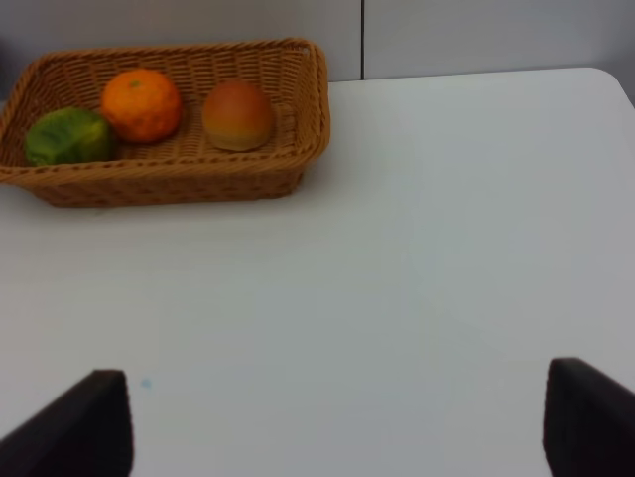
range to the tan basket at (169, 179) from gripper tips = 42 centimetres.
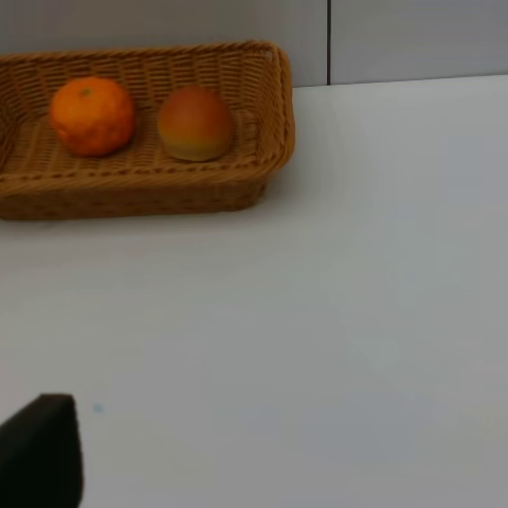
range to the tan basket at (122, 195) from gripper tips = 43 centimetres.
